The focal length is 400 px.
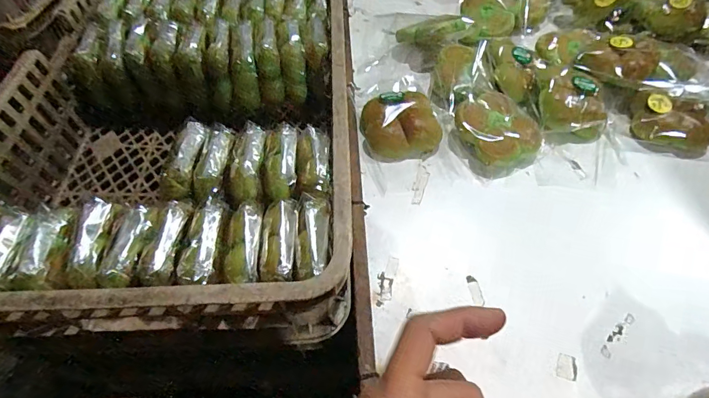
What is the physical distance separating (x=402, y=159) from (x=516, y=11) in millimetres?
386

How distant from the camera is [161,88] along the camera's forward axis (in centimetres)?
58.8

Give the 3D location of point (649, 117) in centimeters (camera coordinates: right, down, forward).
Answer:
(43.5, -12.0, 58.7)

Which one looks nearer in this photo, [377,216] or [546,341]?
[546,341]

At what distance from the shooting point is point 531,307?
455 millimetres

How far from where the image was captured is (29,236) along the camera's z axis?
15.33 inches

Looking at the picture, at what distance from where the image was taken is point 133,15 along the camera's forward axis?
61.7cm

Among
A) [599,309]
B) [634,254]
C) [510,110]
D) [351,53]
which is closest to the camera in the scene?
[599,309]

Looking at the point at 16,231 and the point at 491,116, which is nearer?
the point at 16,231

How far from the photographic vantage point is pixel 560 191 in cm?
55.0

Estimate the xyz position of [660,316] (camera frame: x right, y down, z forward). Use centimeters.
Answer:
(34.9, 13.4, 45.4)

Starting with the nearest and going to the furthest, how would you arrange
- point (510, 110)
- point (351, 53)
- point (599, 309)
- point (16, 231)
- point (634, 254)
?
point (16, 231) < point (599, 309) < point (634, 254) < point (510, 110) < point (351, 53)

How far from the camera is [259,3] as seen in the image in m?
0.642

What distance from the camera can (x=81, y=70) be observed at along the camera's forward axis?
0.581 metres

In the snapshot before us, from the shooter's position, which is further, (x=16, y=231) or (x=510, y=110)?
(x=510, y=110)

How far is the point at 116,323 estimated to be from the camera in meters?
0.384

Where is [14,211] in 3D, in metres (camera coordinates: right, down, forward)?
(-0.343, 0.013, 0.401)

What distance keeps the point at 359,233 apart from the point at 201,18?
42.4cm

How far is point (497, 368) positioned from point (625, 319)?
0.164 meters

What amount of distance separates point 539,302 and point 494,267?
0.062 m

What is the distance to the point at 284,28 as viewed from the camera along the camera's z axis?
60.6cm

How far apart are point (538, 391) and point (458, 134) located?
347 mm

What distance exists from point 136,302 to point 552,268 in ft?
1.474
